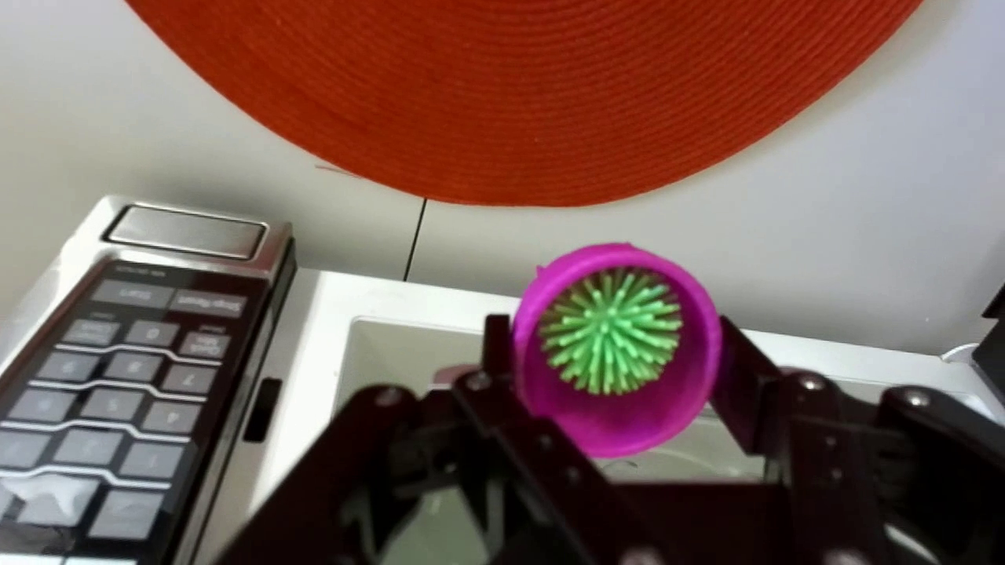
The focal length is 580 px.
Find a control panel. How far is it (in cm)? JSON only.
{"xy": [101, 408], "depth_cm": 20.6}
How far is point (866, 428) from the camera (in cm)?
11.1
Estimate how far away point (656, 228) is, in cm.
34.1
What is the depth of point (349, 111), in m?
0.28
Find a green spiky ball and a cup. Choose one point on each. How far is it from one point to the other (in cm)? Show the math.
Green spiky ball: pixel (613, 330), depth ~ 15.9 cm
Cup: pixel (619, 424), depth ~ 16.4 cm
Difference in the image plane ~ 2.7 cm
Depth difference = 16.4 - 15.9 = 0.5 cm
Total distance = sqrt(difference in the image plane**2 + depth difference**2) = sqrt(2.7**2 + 0.5**2) = 2.7 cm
